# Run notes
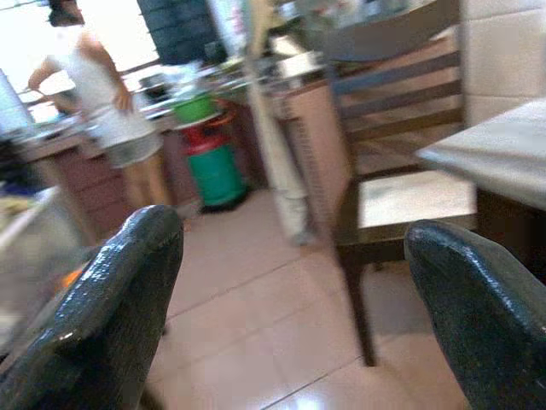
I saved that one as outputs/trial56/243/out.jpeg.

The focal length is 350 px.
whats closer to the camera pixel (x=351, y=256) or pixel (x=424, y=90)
pixel (x=351, y=256)
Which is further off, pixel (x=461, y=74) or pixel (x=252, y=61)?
pixel (x=252, y=61)
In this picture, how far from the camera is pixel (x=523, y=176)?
around 30.1 cm
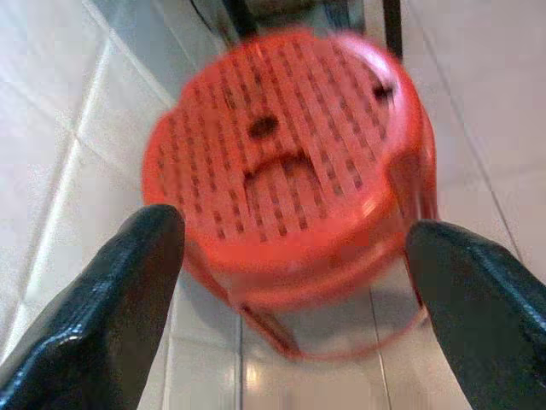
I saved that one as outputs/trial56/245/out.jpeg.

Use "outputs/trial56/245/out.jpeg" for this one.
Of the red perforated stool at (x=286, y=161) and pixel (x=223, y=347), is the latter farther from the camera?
yes
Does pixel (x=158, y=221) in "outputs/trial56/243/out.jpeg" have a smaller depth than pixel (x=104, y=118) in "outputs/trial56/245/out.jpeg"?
yes
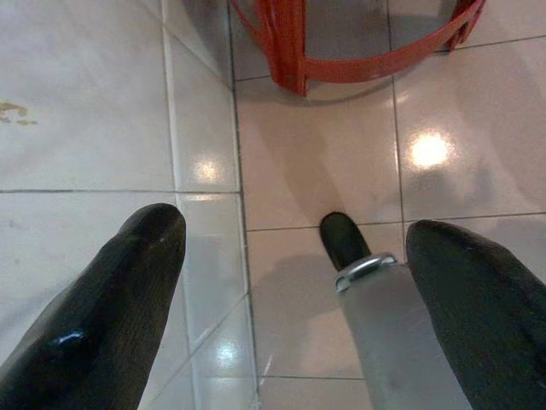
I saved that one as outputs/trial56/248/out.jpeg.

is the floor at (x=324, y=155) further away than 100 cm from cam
no
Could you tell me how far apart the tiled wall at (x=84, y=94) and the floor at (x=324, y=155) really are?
around 44.7 cm
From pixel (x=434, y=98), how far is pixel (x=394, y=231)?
around 24.2 cm
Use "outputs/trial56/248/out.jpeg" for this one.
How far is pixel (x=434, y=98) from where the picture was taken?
around 60.0 cm
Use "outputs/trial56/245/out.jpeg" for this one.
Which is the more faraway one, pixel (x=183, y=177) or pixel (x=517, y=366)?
pixel (x=183, y=177)
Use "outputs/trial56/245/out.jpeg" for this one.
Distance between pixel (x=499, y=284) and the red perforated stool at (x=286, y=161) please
around 28.0 cm
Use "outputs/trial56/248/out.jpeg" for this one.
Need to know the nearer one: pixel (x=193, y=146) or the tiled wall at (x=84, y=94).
the tiled wall at (x=84, y=94)
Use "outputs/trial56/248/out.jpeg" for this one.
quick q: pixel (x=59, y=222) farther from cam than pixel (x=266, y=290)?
no
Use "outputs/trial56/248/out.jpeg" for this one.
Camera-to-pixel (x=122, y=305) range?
around 6.3 cm
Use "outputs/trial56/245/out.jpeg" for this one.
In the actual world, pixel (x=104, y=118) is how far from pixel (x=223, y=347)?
around 45.0 cm
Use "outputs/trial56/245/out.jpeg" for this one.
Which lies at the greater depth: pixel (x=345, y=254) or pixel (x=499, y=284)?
pixel (x=345, y=254)
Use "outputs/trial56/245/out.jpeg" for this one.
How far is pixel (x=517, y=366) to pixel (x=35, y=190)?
around 40.2 cm
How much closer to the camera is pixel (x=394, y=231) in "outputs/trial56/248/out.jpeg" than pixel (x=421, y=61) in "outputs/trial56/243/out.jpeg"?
33.2 cm
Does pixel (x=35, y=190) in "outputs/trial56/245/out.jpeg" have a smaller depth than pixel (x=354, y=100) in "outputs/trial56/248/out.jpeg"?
yes
